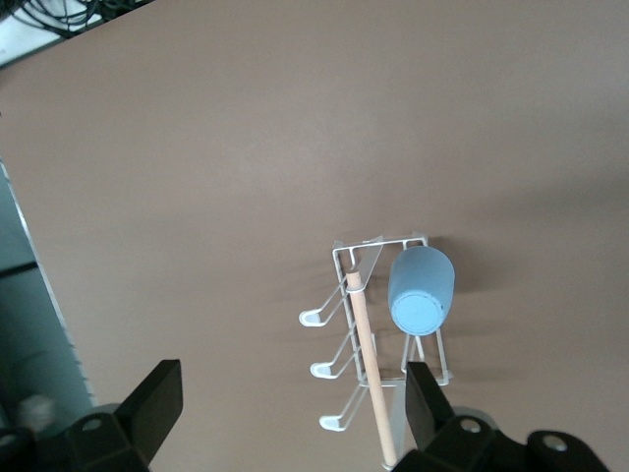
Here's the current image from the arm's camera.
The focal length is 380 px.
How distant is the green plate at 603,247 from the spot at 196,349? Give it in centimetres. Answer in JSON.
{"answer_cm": null}

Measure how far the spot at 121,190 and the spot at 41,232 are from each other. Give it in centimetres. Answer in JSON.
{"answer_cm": 22.6}

